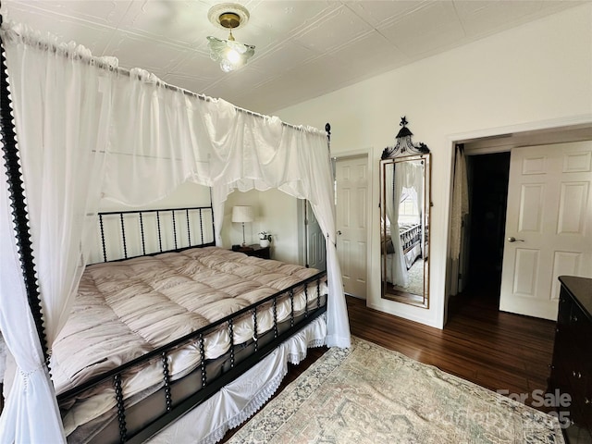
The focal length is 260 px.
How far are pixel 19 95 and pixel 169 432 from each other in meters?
1.64

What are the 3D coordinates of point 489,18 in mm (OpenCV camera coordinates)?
(1534, -1608, 2045)

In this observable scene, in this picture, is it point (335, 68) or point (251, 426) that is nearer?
point (251, 426)

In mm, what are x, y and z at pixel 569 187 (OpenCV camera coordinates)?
(2888, -366, 2729)

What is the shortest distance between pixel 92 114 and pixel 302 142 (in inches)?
55.7

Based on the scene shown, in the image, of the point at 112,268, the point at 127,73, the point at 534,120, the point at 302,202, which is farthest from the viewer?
the point at 302,202

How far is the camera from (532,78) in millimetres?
2127

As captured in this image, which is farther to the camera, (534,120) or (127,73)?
(534,120)

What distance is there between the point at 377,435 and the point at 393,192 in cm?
230

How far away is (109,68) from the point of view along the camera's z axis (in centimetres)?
113

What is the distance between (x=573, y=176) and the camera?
106 inches

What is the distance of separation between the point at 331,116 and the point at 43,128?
302 cm

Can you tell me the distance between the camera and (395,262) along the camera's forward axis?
127 inches

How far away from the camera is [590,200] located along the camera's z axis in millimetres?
2611

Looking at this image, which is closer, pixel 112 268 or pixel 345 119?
pixel 112 268

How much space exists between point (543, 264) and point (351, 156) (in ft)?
8.22

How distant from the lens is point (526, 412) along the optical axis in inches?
68.0

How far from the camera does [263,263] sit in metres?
2.92

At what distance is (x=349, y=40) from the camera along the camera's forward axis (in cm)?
226

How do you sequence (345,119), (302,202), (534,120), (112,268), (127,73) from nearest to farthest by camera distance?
(127,73)
(534,120)
(112,268)
(345,119)
(302,202)

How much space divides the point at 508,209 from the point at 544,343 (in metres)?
1.47

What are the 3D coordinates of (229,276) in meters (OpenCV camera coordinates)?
(-0.65, 0.53, 2.52)

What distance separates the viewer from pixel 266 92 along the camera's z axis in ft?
10.9
